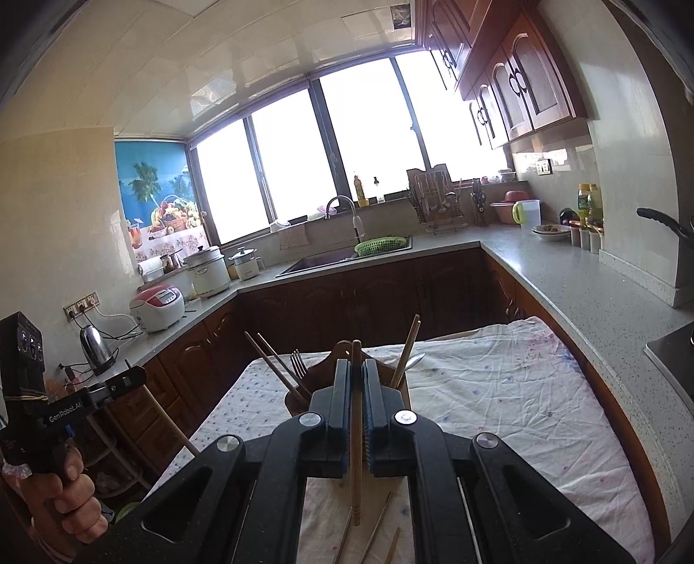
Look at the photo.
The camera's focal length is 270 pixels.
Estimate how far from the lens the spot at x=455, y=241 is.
4.1 feet
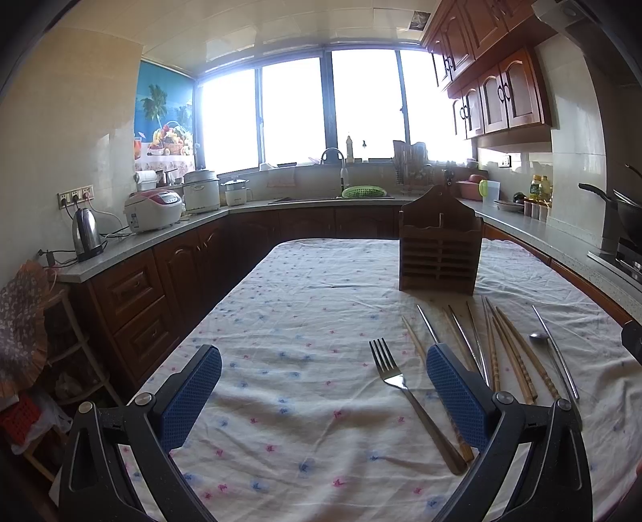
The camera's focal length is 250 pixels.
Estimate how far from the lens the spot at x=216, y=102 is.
6.5 feet
